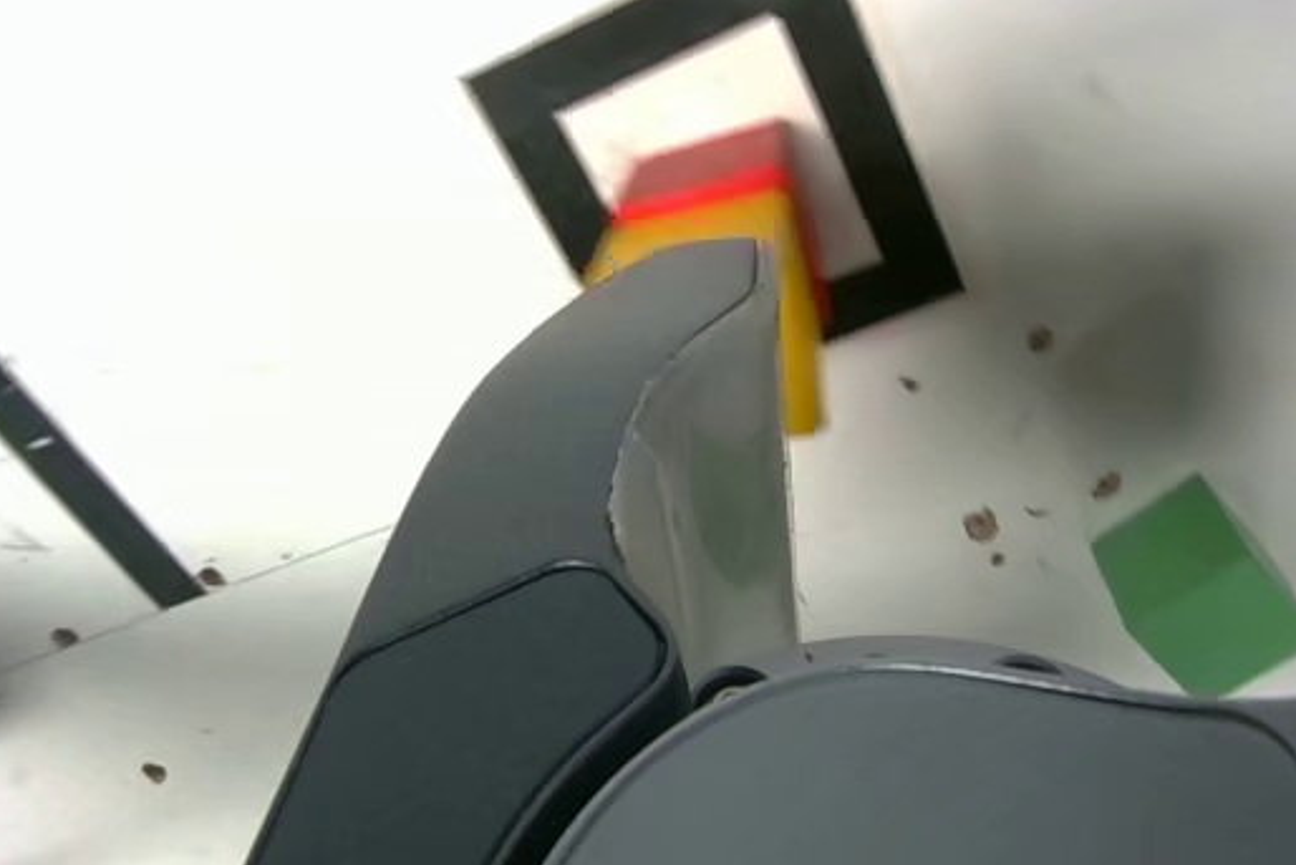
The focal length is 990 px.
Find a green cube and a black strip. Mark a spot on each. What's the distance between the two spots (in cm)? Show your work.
Green cube: at (1196, 591), depth ≈ 27.1 cm
Black strip: at (8, 409), depth ≈ 29.7 cm
Gap in the image plane ≈ 35.3 cm
Depth gap = 29.7 − 27.1 = 2.6 cm
Total distance = √(gap in the image plane² + depth gap²) = √(35.3² + 2.6²) = 35.4 cm
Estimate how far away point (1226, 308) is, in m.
0.272
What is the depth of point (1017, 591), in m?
0.318
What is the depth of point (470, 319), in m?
0.279
